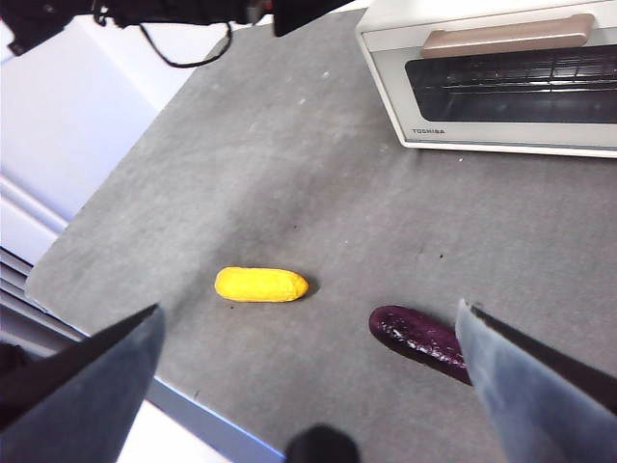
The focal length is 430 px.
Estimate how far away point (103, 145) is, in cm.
152.1
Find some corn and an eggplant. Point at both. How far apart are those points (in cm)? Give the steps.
Corn: pixel (261, 285), depth: about 52.6 cm
Eggplant: pixel (418, 339), depth: about 41.0 cm
Difference in the image plane: about 16.6 cm
Depth difference = 52.6 - 41.0 = 11.6 cm
Distance = sqrt(difference in the image plane^2 + depth difference^2) = sqrt(16.6^2 + 11.6^2) = 20.3 cm
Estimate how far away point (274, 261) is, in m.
0.592
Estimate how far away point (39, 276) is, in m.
0.839
